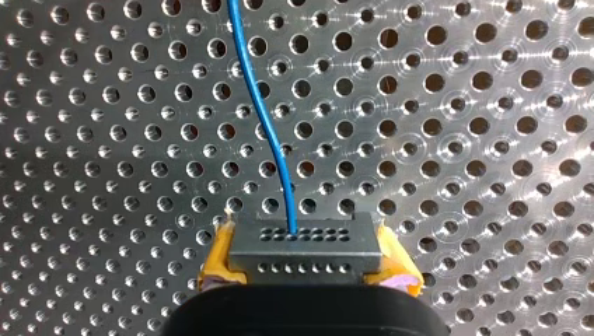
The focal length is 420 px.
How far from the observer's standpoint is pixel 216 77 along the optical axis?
8.12 inches

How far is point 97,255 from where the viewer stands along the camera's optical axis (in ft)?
0.832

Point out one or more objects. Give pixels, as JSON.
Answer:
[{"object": "blue cable", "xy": [262, 118]}, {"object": "connector", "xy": [304, 248]}]

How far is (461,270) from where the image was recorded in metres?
0.215

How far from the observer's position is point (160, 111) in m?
0.217

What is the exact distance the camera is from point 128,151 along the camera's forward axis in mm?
228

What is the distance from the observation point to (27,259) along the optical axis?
268 millimetres

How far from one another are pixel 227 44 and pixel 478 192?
13.9 cm

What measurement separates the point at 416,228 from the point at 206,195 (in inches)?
4.38

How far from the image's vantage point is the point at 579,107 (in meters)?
0.183

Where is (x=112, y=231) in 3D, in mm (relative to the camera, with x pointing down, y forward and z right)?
(30, 246, -108)

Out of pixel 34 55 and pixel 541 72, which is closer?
pixel 541 72

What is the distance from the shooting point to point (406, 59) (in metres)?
0.192

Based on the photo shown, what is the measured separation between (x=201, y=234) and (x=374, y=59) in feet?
0.434

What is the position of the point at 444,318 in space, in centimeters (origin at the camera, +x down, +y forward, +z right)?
(7.4, 22.5, 7.8)

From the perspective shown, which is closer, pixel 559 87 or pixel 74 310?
pixel 559 87

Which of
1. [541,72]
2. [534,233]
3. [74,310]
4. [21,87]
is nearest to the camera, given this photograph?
[541,72]

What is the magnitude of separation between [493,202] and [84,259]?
23.2 cm
